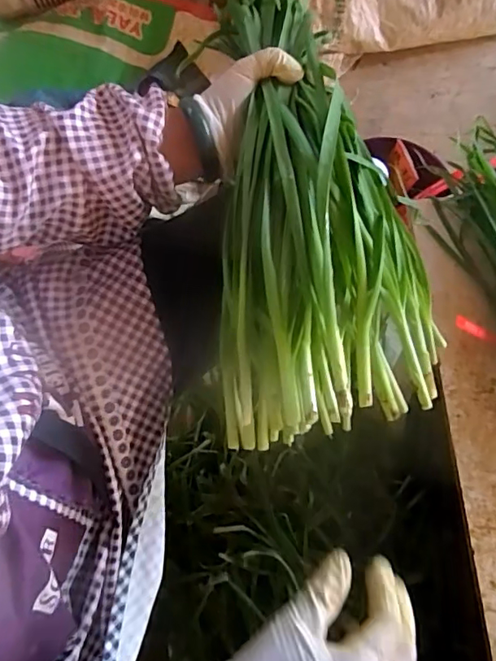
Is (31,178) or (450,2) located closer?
(31,178)

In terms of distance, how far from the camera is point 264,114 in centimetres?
41.8

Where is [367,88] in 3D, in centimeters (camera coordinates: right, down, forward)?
(25.3, -51.9, 109.0)

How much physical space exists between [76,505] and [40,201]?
23.1cm

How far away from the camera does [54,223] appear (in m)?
0.427

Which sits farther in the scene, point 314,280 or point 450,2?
point 450,2

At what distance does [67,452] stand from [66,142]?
233 millimetres

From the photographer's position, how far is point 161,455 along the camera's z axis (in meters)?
0.466

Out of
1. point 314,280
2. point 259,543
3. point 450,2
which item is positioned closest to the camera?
point 314,280

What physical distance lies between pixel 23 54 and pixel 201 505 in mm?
1008

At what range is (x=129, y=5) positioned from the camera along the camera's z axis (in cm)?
105.7

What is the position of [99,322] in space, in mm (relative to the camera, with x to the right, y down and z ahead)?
(-128, -9, 450)

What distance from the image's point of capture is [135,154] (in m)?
0.398

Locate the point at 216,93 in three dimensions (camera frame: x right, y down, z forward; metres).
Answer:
(-0.027, -0.201, 0.430)

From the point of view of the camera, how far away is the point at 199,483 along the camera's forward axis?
0.779 meters

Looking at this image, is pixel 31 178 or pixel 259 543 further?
pixel 259 543

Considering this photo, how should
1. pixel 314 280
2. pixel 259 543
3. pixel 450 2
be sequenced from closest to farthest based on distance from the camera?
pixel 314 280, pixel 259 543, pixel 450 2

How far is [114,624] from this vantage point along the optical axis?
431mm

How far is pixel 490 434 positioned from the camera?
58.8 centimetres

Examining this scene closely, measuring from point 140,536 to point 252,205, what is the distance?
29.7 cm

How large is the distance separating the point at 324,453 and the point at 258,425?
41.2 centimetres

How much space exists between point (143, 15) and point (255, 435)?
1.035 metres

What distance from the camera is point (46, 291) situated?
0.454 meters
